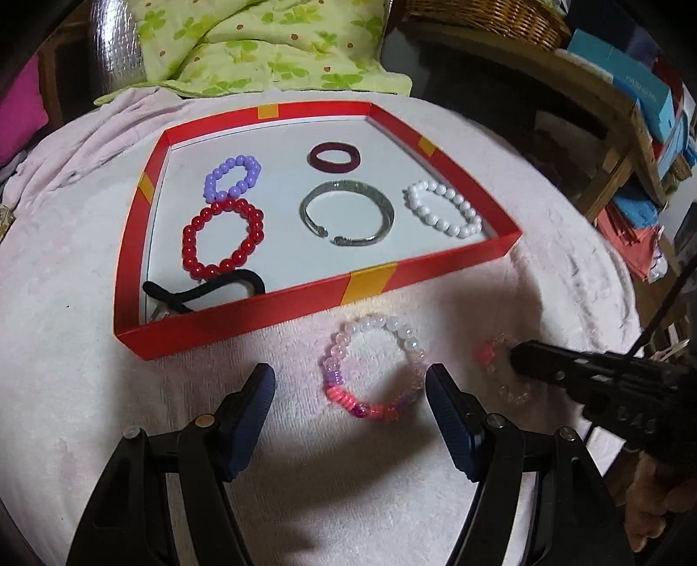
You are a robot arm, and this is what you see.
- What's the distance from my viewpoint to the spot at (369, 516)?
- 0.091 m
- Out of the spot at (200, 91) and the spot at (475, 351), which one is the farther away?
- the spot at (200, 91)
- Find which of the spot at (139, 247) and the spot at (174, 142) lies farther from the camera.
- the spot at (174, 142)
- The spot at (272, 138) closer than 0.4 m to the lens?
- yep
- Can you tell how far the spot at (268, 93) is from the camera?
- 0.394 m
